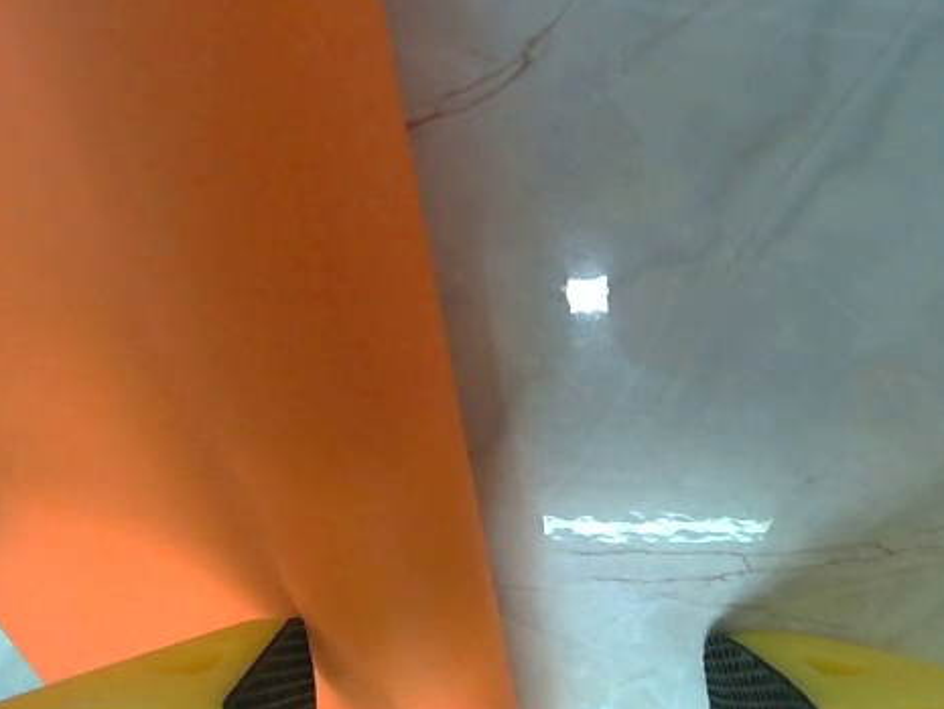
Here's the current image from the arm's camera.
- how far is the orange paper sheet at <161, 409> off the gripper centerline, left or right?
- left 1.5 in
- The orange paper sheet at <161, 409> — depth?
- 3.2 in
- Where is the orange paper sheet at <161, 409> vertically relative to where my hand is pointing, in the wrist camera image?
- up 1.2 in
